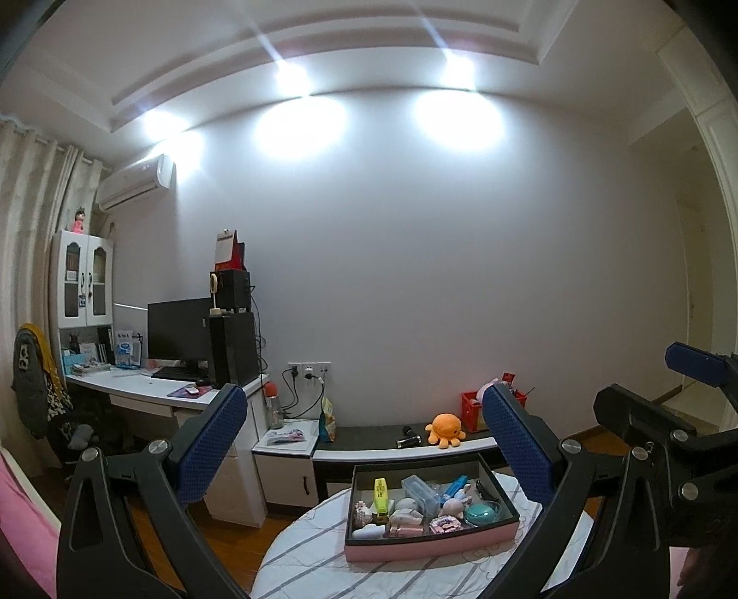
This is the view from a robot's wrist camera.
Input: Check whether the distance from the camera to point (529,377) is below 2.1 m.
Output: Yes.
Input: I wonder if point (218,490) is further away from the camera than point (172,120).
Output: No.
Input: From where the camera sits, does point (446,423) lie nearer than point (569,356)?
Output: Yes.
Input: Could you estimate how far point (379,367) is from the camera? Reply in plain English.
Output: The z-distance from the camera to point (379,367) is 1.53 m.
